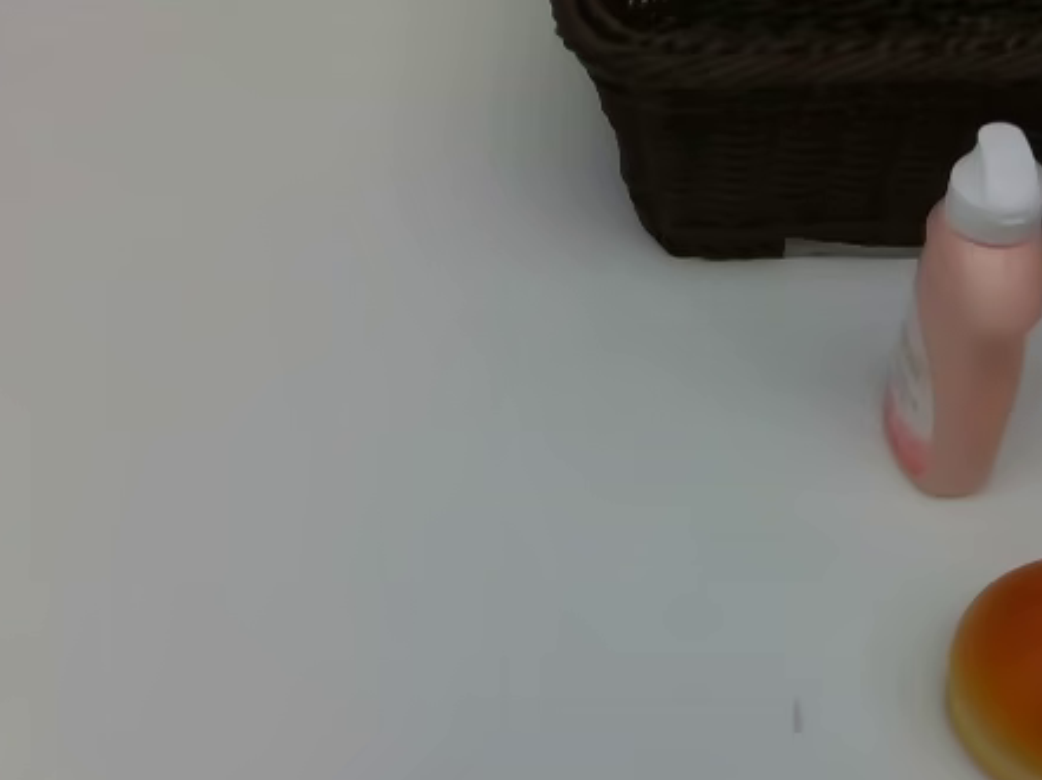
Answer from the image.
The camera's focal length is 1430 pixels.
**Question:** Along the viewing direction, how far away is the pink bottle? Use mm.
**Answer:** 408 mm

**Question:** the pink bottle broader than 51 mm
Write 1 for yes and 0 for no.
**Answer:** 0

